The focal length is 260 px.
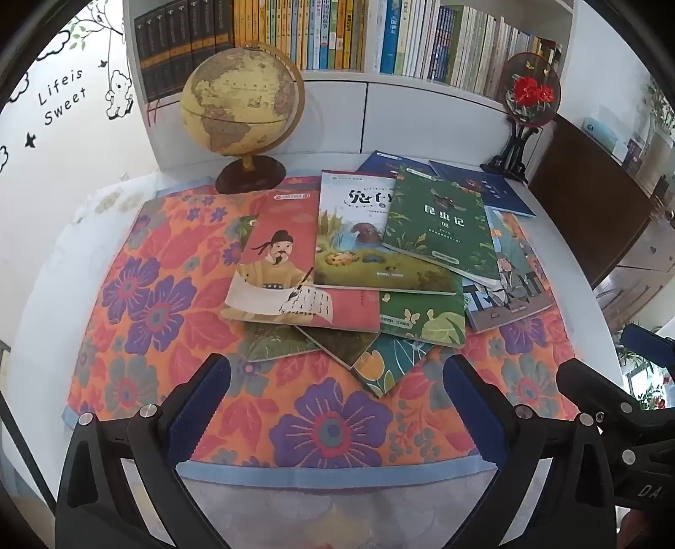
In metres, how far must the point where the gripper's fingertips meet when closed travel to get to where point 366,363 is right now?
0.130

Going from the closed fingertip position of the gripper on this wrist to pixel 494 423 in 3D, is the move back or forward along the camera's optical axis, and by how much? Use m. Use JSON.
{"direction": "back", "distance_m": 0.068}

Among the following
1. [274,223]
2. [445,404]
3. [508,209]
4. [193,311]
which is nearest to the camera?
[445,404]

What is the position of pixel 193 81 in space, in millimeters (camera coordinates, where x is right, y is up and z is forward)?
(-203, 286, 246)

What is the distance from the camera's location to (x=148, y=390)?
217 mm

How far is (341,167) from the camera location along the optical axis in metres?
0.497

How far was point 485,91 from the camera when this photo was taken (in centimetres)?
41.9

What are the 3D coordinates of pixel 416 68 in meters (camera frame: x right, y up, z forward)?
(0.177, 0.464, 0.400)

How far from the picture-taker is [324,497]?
0.176 metres

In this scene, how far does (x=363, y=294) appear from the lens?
0.273m

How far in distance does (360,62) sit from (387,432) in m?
0.608

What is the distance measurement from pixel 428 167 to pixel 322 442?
1.767 ft

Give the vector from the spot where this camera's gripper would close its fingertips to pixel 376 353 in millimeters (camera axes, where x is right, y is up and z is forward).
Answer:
(42, -38, 124)

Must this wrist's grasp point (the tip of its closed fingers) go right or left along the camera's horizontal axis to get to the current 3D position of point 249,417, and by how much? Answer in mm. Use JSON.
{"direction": "left", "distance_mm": 83}

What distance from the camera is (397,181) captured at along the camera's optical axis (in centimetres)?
39.1

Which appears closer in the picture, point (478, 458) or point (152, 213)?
point (478, 458)

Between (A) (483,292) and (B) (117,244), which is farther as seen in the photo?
(B) (117,244)

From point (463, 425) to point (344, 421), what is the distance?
0.414 feet

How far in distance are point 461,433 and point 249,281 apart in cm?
28.7

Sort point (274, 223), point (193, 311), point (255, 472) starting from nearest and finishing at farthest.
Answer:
point (255, 472) → point (193, 311) → point (274, 223)

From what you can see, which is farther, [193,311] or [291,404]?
[193,311]

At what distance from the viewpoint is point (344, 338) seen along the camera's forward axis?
10.06 inches

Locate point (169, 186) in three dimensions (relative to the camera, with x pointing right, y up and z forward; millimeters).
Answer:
(-364, 209, 460)

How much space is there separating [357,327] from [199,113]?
1.147 feet

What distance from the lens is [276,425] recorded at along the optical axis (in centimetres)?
21.5

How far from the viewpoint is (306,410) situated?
0.226 metres

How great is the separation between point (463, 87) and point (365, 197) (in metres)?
0.418
